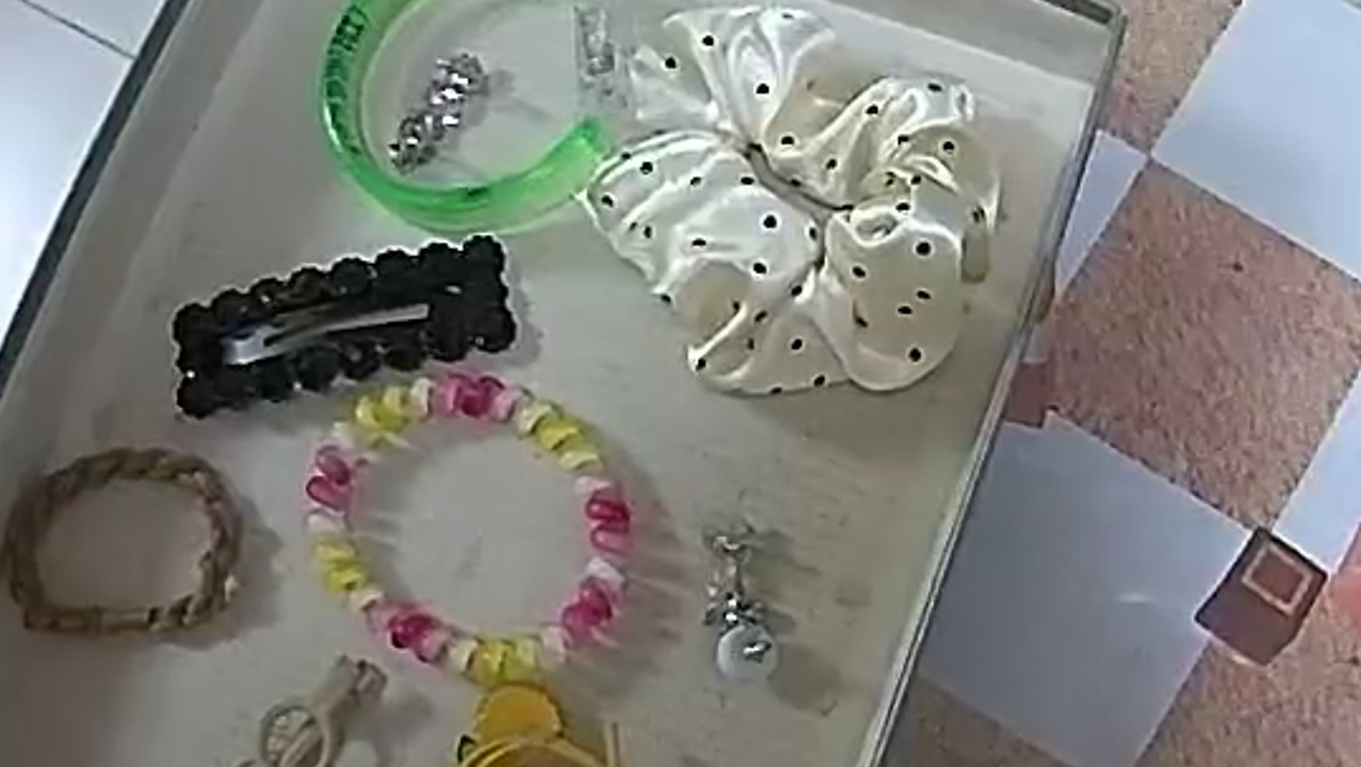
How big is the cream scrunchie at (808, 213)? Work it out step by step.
Real size ≈ 7.7 cm
Opposite edges: (735, 390), (842, 55)
Size in the image = √((842 − 735)² + (390 − 55)²) = 352 px
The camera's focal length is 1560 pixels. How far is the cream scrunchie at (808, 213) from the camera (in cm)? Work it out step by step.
Depth = focal length × real size / size in the image = 1560 × 7.7 / 352 = 34.1 cm
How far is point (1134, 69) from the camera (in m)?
0.358
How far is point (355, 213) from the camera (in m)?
0.348
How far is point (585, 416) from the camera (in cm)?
33.5
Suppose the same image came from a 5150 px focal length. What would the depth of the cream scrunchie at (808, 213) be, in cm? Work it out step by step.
Depth = focal length × real size / size in the image = 5150 × 7.7 / 352 = 112.7 cm
